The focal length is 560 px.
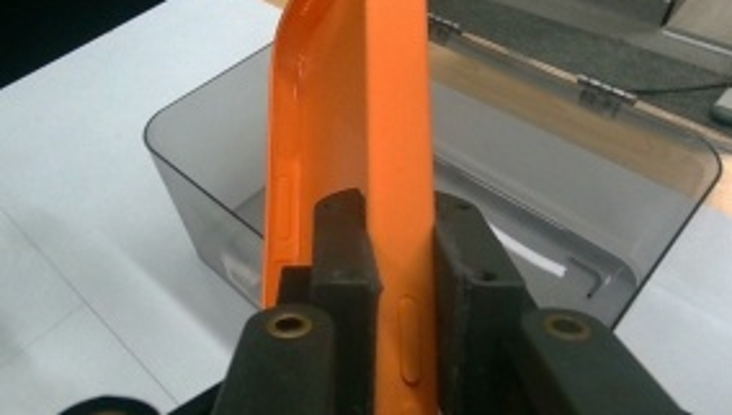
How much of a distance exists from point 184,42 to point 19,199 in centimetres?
20.4

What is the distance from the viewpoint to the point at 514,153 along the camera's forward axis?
15.44 inches

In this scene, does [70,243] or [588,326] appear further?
[70,243]

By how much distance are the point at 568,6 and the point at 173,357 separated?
173.7cm

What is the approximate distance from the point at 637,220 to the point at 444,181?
0.393ft

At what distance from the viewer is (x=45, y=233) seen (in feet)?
1.186

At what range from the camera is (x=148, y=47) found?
1.637 feet

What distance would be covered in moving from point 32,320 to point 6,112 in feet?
0.709

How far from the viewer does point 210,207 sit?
0.253 m

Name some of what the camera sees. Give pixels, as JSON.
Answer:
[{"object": "orange phone case", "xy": [362, 161]}]

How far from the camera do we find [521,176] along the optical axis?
1.243ft

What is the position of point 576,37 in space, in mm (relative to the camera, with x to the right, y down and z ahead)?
(595, -484, 1622)

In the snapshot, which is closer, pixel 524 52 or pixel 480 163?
pixel 480 163

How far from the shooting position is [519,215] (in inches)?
14.07

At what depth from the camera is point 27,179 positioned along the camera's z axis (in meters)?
0.393

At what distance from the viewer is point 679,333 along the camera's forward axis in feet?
0.996

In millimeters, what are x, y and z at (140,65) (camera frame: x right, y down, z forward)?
(-197, -124, 480)

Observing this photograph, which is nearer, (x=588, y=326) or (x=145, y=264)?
(x=588, y=326)
